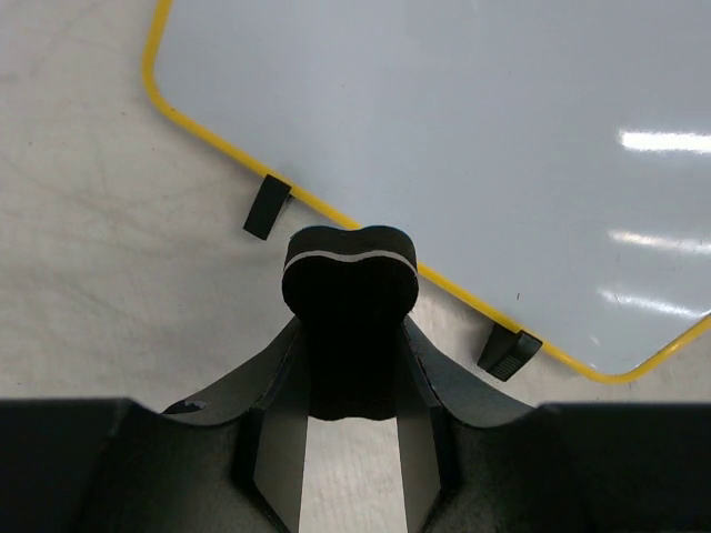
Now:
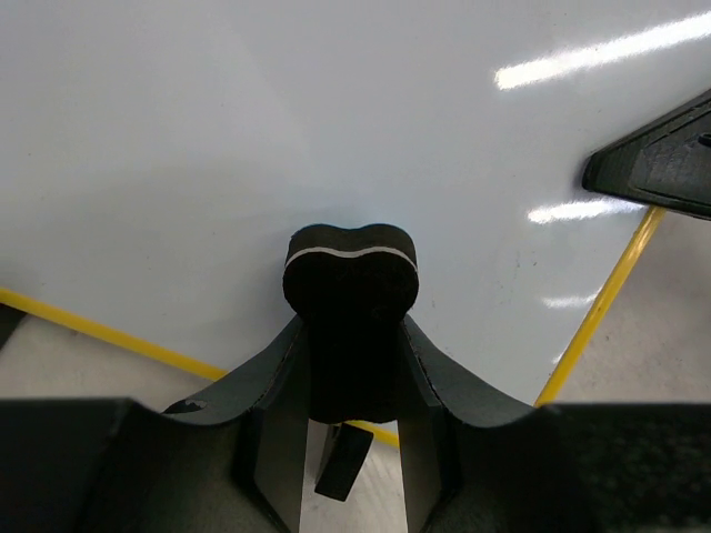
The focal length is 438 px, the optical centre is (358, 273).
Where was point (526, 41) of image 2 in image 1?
out of view
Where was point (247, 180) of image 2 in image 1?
[504, 133]
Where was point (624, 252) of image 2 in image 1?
out of view
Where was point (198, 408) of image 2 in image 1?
on the gripper
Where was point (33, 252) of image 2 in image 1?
[316, 159]
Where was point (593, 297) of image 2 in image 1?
out of view
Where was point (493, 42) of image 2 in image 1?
out of view
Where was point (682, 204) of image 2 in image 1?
moved
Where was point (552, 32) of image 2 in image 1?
out of view
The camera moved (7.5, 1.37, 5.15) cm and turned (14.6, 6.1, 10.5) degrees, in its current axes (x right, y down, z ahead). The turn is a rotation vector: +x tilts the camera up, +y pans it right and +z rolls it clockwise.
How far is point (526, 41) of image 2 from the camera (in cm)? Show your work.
Same point in image 1: out of view, so can't triangulate
Depth by eye ~ 14.2 cm
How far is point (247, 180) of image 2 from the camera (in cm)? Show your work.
Same point in image 1: (504, 133)
Lens distortion: small
With the camera's turn undone = (504, 133) rotated by (-14.6, -6.1, -10.5) degrees = (432, 233)
Disparity in x = 432 - 247 = 185 px
Pixels from centre = 432 - 358 = 74 px
Depth = (focal length * move right - pixels from centre * move ahead) / disparity = (438 * 7.5 - 74 * 5.15) / 185 = (3285 - 381.1) / 185 = 2903.9 / 185 = 15.7 cm
